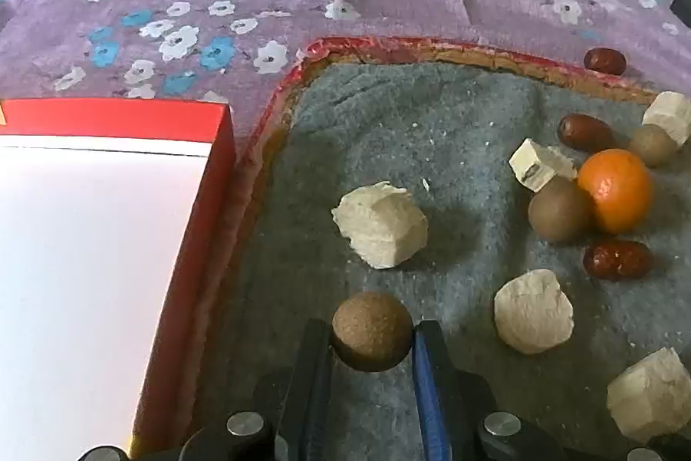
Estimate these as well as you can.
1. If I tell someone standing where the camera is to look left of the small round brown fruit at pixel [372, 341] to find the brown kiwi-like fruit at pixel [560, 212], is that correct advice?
no
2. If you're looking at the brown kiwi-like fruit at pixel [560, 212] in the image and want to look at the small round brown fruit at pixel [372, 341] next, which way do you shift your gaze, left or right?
left
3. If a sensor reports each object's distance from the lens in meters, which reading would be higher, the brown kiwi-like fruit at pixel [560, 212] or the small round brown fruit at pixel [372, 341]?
the brown kiwi-like fruit
